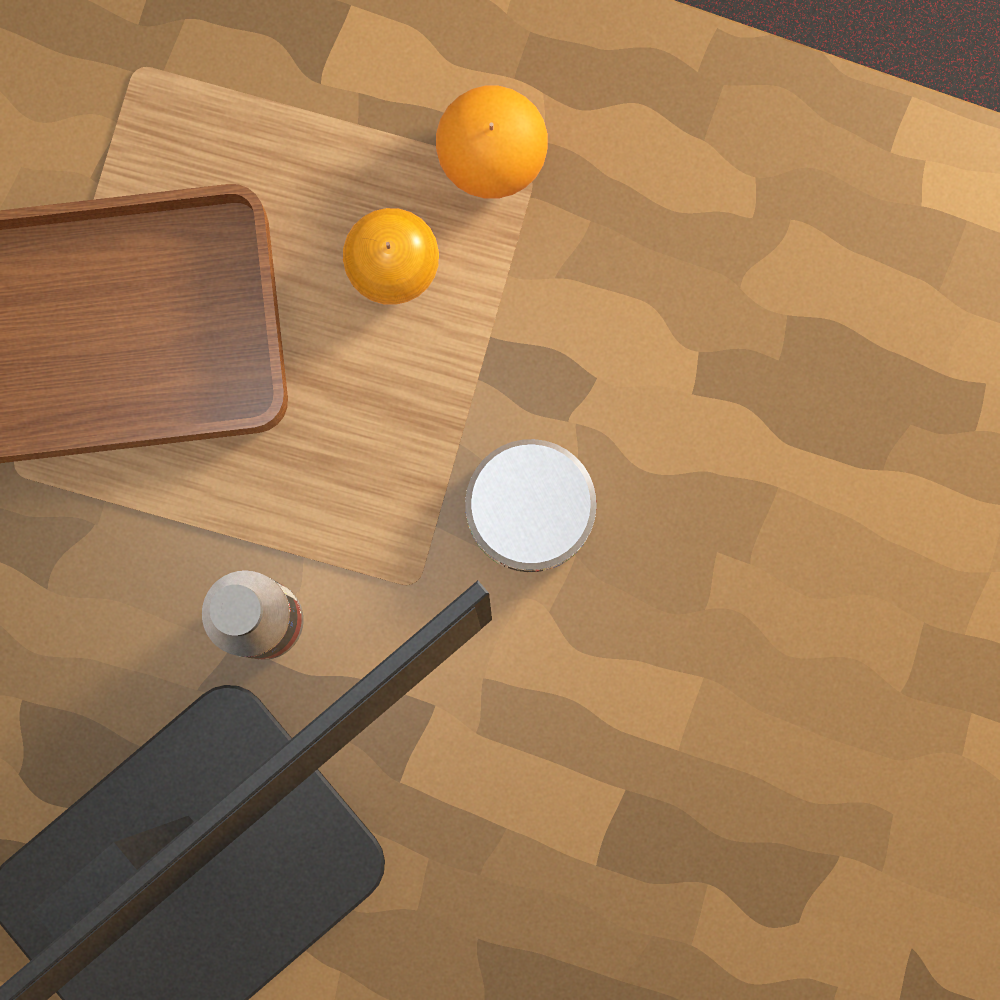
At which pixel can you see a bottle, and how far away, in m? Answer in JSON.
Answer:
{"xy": [252, 616], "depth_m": 1.265}

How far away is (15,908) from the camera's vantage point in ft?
4.57

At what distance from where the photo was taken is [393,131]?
1450 millimetres

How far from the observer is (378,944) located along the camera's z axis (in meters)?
1.40

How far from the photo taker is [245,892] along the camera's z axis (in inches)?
54.82

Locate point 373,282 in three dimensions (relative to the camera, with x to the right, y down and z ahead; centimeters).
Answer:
(-8.1, -14.0, 138.8)

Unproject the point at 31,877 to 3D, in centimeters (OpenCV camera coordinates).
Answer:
(-30.3, 24.4, 139.4)

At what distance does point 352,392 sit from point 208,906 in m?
0.35

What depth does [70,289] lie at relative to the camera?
143.4 centimetres

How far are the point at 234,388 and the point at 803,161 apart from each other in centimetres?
41.0

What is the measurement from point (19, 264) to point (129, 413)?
0.12 metres

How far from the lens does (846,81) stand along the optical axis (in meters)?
1.45

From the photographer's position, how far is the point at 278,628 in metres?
1.30

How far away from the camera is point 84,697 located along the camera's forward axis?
1414 millimetres

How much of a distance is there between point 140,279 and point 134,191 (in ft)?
0.20
